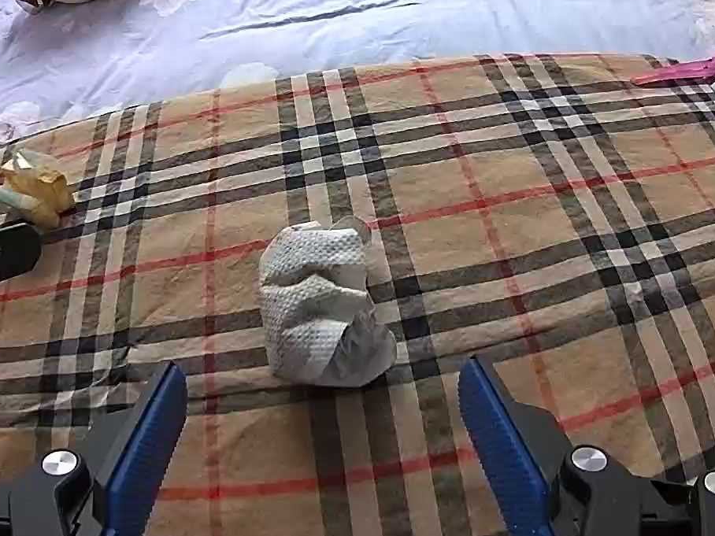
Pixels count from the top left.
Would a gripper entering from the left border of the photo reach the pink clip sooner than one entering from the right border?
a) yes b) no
b
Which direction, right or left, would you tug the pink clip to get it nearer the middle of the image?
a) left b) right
a
